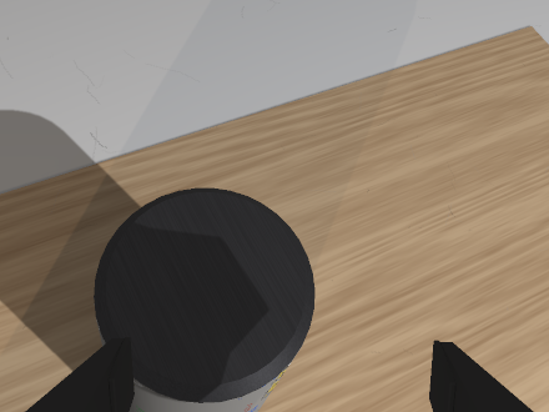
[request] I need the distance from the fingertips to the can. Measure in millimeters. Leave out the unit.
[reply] 51
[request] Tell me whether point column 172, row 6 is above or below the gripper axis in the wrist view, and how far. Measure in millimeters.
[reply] up: 61
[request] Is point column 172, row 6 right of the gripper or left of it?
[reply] left
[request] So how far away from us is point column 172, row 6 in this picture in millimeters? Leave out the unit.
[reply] 431
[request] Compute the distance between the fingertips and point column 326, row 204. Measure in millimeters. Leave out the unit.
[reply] 202
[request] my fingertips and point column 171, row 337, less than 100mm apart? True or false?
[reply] True
